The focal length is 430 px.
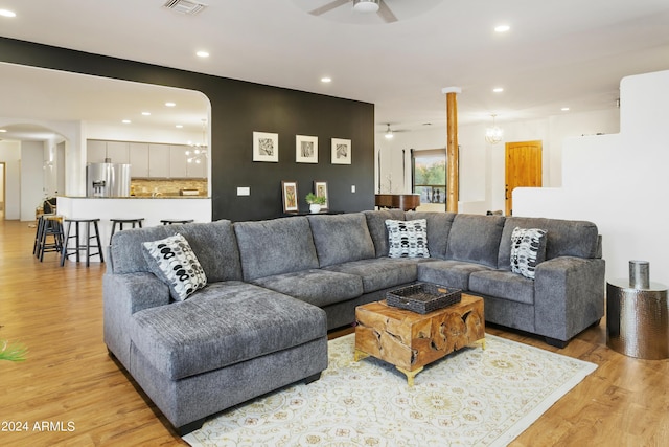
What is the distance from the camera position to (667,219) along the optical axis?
4254mm

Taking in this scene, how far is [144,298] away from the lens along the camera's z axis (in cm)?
253

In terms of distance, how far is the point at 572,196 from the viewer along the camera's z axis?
5000 mm

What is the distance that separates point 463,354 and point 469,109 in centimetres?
653

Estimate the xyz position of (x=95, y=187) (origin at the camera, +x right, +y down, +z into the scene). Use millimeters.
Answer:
(-4274, -636, 7609)

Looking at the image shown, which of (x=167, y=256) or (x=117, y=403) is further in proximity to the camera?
(x=167, y=256)

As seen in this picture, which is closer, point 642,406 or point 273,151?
point 642,406

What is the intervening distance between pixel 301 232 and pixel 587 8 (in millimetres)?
3088

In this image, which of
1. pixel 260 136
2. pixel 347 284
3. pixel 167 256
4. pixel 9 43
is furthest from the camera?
pixel 260 136

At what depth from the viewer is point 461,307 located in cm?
281

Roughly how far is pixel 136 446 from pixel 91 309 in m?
2.58

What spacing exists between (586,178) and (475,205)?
446 cm

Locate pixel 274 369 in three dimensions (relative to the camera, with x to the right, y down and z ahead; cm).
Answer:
(-33, 79, 233)

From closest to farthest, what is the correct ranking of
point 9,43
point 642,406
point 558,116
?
1. point 642,406
2. point 9,43
3. point 558,116

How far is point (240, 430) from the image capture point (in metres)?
2.07

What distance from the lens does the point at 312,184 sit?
696 centimetres

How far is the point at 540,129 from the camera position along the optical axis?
958cm

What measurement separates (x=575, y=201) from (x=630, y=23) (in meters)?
1.90

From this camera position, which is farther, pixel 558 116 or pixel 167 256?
pixel 558 116

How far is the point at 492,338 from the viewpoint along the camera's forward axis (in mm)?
3301

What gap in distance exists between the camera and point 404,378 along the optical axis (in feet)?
8.55

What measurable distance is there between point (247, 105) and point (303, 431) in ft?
16.2

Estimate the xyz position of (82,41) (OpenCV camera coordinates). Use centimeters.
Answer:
(-255, -184, 430)
